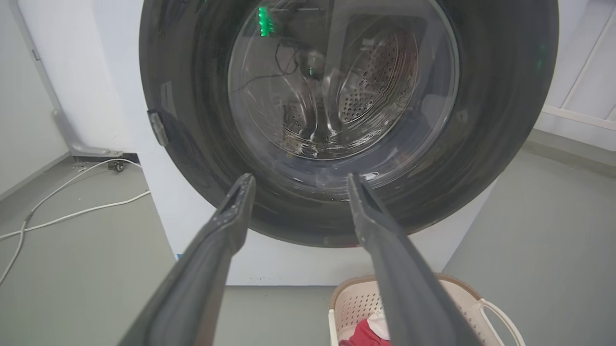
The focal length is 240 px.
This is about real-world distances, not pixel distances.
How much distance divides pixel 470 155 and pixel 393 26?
21.6cm

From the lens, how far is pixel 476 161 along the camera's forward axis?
34.4cm

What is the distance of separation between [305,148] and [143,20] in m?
0.28

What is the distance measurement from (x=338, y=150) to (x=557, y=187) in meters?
1.18

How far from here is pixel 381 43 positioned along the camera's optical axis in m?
0.33

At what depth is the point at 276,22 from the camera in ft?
0.99

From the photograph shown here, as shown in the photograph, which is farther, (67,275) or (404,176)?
(67,275)

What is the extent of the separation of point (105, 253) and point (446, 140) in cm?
91.4

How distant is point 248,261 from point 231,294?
13.7cm

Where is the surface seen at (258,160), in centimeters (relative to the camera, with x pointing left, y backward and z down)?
(8.1, -38.8, -0.9)

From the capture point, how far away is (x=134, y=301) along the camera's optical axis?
0.55 meters

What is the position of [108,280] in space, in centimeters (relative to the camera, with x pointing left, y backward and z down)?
(52.6, -59.4, 30.5)

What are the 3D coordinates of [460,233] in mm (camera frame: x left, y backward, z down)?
(-336, -509, 150)

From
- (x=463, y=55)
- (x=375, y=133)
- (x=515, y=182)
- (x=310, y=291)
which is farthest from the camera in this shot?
(x=515, y=182)

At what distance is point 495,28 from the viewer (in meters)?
0.26

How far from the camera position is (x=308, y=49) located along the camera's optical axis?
333mm

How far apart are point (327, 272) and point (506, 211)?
2.513ft

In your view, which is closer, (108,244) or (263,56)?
(263,56)

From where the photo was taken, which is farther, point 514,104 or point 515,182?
point 515,182

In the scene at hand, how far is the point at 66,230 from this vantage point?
73.0 centimetres

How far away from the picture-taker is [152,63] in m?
0.27

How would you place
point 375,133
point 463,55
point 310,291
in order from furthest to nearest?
point 310,291 > point 375,133 > point 463,55

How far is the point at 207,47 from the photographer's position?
0.917 feet
